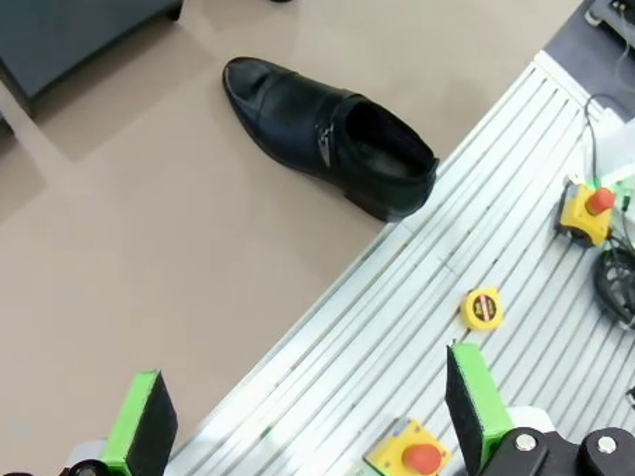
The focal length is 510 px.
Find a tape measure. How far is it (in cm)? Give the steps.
Position in the image: (481, 307)
Edges: (478, 288), (483, 329)
Apparent size = √((483 - 478)² + (329 - 288)²) = 41 px
True size ≈ 5.8 cm
Depth = focal length · true size / apparent size = 510 · 5.8 / 41 = 72.1 cm
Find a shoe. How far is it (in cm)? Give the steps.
Position in the image: (324, 132)
Edges: (304, 171), (349, 91)
Apparent size = √((349 - 304)² + (171 - 91)²) = 92 px
True size ≈ 10.0 cm
Depth = focal length · true size / apparent size = 510 · 10.0 / 92 = 55.4 cm
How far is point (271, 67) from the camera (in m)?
0.574
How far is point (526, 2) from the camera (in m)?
0.767
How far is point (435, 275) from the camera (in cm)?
71.2
